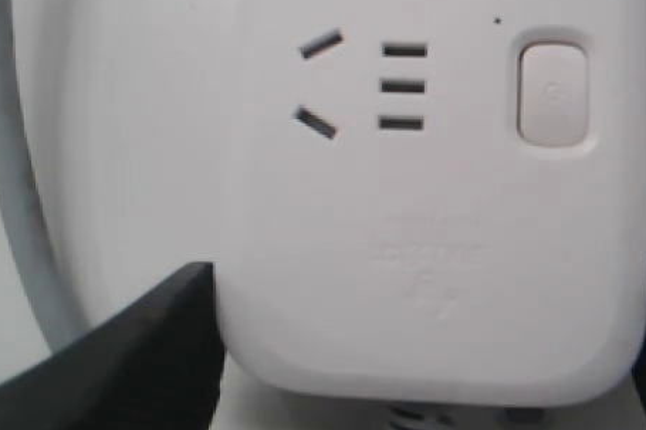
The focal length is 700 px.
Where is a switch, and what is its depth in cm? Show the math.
Pixel: (553, 68)
Edges: (552, 147), (555, 44)
Size in the image = √((555 − 552)² + (147 − 44)²) = 103 px
Physical size ≈ 1.7 cm
Depth = focal length × physical size / size in the image = 700 × 1.7 / 103 = 11.6 cm
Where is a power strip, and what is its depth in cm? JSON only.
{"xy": [435, 233], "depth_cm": 10.9}
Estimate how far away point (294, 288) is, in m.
0.108
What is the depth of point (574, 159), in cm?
11.1
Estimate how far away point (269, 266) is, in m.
0.109
